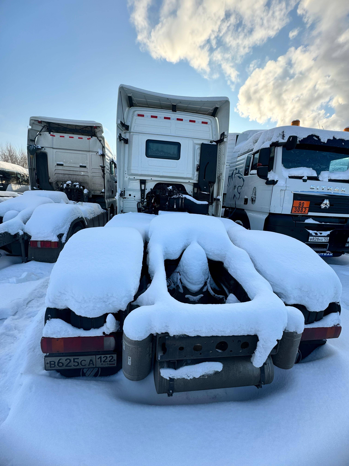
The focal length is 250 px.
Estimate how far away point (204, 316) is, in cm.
184.1
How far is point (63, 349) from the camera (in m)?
2.02
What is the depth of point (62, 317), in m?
2.07
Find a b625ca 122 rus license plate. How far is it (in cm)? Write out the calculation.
Location: (79, 362)
Edge pixels: (44, 364), (115, 360)
Span in the image = sqrt((115 - 44)^2 + (364 - 360)^2) = 71 px
Physical span: about 58.3 cm
Distance from the camera = focal length * physical span / span in the image = 250 * 58.3 / 71 = 205.3 cm
